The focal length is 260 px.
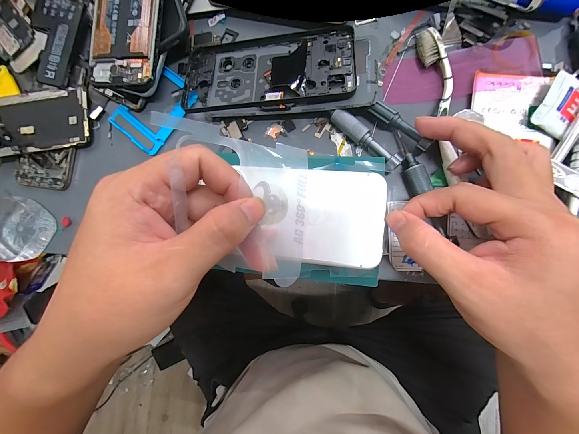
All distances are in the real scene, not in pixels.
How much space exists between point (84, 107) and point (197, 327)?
375 millimetres

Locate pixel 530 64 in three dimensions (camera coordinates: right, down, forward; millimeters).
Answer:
(197, -125, 210)

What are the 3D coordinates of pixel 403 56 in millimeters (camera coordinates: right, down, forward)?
(103, -146, 234)

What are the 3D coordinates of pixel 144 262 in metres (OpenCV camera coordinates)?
(-0.068, 0.022, 0.121)

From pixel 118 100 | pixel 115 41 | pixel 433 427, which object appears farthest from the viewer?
pixel 433 427

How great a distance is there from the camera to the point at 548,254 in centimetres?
13.4

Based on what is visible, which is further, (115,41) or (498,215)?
(115,41)

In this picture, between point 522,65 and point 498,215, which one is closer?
point 498,215

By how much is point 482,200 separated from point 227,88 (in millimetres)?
236

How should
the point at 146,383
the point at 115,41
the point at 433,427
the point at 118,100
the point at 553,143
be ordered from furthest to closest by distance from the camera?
the point at 146,383 → the point at 433,427 → the point at 118,100 → the point at 115,41 → the point at 553,143

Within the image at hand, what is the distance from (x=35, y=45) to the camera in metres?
0.28

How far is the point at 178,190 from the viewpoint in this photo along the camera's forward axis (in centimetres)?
14.1

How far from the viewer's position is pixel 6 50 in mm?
283

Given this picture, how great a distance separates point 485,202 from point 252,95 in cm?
21.0

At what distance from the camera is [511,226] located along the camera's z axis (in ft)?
0.48

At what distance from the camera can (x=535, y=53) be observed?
0.21 m

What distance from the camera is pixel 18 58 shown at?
28.6 cm

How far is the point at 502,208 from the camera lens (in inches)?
5.97

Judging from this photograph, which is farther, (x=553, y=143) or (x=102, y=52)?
(x=102, y=52)

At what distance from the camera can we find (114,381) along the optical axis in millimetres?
1031

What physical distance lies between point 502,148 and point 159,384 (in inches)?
50.37

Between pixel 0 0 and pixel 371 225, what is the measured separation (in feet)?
1.54

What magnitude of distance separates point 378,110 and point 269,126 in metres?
0.10
